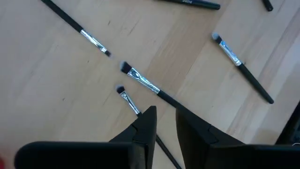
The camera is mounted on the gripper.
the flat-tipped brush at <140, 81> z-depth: 172mm
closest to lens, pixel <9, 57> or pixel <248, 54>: pixel <9, 57>
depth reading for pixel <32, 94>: 151mm
